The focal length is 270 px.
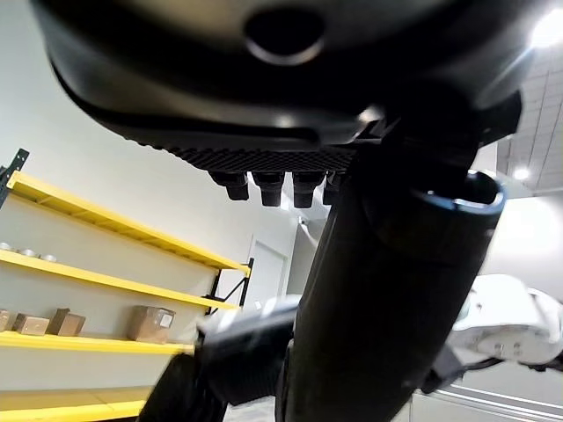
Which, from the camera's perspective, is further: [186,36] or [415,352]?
[415,352]

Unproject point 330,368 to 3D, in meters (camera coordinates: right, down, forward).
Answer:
(0.010, 0.040, 0.074)

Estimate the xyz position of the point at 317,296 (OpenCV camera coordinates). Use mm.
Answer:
(6, 19, 71)

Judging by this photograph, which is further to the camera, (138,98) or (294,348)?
(294,348)

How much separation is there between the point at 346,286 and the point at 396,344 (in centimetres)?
2.0

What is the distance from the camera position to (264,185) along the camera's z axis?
0.439ft

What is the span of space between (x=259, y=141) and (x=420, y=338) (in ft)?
0.201

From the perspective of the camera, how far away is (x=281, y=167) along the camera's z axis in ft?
0.281

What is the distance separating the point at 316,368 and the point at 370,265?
0.121 ft

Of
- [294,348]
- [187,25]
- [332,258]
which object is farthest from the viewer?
[294,348]

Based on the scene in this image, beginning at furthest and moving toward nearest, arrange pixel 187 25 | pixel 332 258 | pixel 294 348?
pixel 294 348 → pixel 332 258 → pixel 187 25

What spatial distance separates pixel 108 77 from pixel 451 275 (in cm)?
7.9

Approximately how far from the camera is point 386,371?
0.071m

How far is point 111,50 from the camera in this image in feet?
0.141

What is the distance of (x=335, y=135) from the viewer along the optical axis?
0.057 metres

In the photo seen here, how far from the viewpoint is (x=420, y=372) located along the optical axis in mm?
72

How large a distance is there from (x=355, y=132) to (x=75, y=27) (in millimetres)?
51

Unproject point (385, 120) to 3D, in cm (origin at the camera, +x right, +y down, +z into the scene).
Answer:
(1.9, -2.1, 5.3)

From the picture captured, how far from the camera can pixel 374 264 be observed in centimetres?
6.1

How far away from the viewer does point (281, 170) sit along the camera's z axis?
89mm

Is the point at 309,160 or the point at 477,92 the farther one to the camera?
the point at 309,160

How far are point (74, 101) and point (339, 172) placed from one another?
0.074m

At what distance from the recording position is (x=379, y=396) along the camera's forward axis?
76 millimetres
